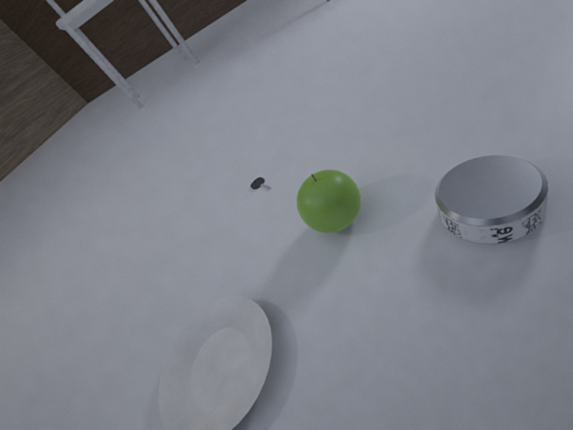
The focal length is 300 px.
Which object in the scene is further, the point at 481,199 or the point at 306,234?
the point at 306,234

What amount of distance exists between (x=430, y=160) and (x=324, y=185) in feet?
0.475

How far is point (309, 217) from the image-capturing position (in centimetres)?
34.0

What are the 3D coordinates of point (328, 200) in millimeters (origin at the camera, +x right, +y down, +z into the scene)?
(45, -16, 325)

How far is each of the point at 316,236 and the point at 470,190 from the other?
0.176 meters

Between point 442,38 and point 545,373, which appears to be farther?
point 442,38

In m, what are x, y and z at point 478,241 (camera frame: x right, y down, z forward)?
(0.172, 0.024, 0.273)

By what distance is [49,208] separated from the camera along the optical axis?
3.921 feet

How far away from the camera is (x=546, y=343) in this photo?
21.1cm

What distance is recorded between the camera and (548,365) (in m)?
0.204

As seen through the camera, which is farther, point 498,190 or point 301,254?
point 301,254

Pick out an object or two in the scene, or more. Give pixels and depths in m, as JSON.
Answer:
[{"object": "can", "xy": [492, 199], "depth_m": 0.261}, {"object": "key", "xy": [259, 183], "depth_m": 0.528}]

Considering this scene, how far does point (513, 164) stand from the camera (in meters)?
0.272

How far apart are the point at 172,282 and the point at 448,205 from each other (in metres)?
0.396

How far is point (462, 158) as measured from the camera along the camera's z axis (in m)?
0.349

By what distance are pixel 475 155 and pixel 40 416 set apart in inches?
26.08

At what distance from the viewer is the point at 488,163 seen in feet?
0.937

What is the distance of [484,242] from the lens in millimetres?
270
